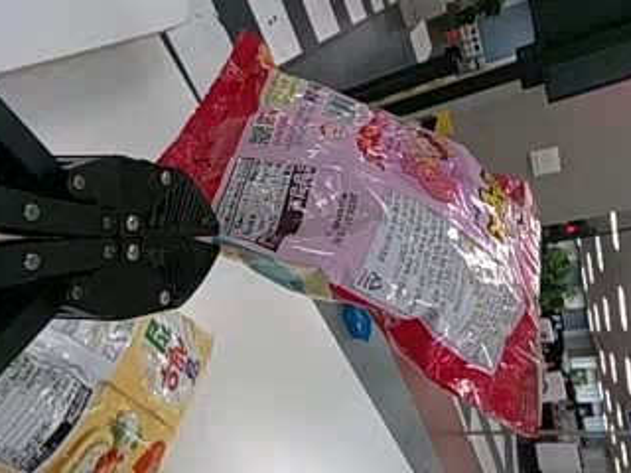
How far is the point at (304, 75) from me, looking through this camera?

255.0 centimeters

Measure the point at (204, 56) to the point at (304, 75), straight line.

91.6 centimeters

Please identify which of the point at (48, 121) and the point at (472, 135) is nearest the camera.

the point at (48, 121)

Give the depth of the point at (32, 40) relative to the camera.

33.1 centimeters

which one is more distant the point at (121, 442) or the point at (610, 50)

the point at (610, 50)

